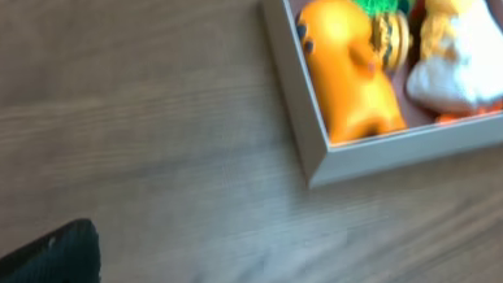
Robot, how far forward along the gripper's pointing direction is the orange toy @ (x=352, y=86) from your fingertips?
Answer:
21.5 centimetres.
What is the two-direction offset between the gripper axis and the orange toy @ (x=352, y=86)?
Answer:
Move the gripper 3.5 centimetres right and 6.3 centimetres down.
